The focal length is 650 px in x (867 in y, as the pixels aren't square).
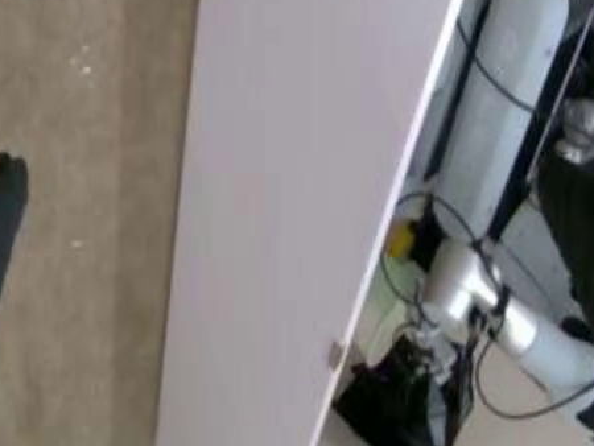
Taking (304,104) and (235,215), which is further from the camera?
(235,215)

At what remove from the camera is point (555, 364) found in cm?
137.7

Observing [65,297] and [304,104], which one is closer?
[304,104]

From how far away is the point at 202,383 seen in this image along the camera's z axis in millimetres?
1400

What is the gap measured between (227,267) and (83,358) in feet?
1.083

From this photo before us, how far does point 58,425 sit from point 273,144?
2.221ft

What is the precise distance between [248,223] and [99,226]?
0.262 metres

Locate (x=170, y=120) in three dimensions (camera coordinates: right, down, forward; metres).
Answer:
(-0.228, -0.137, 1.124)

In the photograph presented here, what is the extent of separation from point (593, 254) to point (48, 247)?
1019mm

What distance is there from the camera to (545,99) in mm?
1401

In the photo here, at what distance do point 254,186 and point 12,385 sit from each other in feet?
1.698

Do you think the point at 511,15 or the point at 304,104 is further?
the point at 511,15

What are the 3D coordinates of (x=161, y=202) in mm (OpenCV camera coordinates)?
(-263, -30, 1211)

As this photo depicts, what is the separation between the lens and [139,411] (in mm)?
1535

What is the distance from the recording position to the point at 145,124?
107.1 centimetres

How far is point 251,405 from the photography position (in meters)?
1.295

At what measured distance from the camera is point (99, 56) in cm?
92.2

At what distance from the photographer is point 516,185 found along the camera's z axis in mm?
1480

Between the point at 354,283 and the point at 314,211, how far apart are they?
0.330 feet

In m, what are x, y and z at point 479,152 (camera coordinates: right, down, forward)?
(0.381, -0.115, 1.407)

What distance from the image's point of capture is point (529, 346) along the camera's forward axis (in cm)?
135.3
